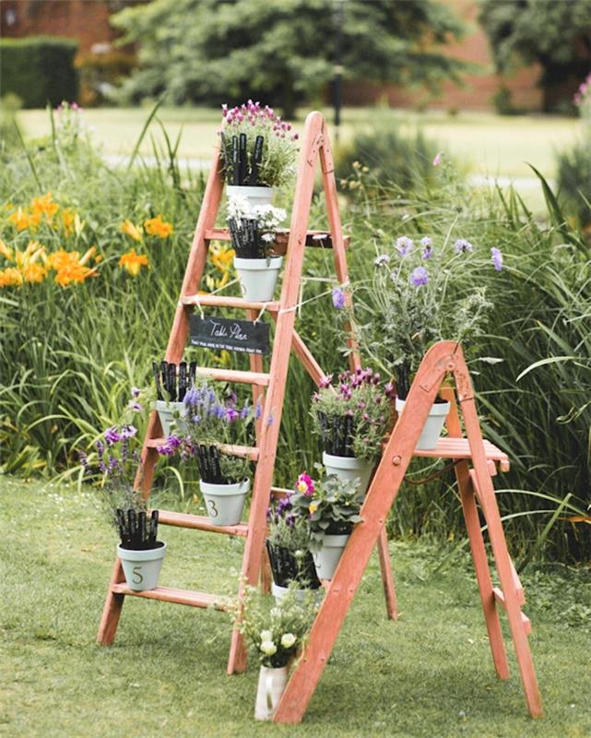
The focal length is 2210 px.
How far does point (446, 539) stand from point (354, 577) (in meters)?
2.97

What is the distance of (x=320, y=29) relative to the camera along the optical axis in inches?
2571

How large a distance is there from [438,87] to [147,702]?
6762 cm

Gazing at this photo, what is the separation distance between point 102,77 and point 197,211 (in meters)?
65.7

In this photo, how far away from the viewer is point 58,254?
10.1m

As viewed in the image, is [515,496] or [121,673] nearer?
[121,673]

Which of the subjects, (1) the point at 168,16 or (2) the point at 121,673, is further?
(1) the point at 168,16

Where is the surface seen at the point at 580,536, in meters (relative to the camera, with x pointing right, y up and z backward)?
(1.09, -0.64, -8.42)

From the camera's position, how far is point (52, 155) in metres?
13.4

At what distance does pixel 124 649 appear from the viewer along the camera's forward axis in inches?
264

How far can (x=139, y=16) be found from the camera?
69401 mm

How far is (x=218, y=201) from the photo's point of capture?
22.8 feet

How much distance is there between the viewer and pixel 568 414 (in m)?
8.25

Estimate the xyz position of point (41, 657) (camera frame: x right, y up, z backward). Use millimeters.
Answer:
(-753, -855, -6547)

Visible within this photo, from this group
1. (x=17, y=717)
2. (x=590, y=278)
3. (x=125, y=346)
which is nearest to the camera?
(x=17, y=717)

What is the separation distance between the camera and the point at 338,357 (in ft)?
31.0

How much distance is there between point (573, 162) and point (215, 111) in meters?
48.8

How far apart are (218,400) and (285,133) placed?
841 mm

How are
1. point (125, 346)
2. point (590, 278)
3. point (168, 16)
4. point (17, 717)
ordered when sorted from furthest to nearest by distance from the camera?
1. point (168, 16)
2. point (125, 346)
3. point (590, 278)
4. point (17, 717)

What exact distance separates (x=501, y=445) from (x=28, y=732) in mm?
3214

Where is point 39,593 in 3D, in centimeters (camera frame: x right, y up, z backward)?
(-88, -77, -757)

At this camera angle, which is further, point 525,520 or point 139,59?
point 139,59

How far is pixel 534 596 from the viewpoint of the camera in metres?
7.82
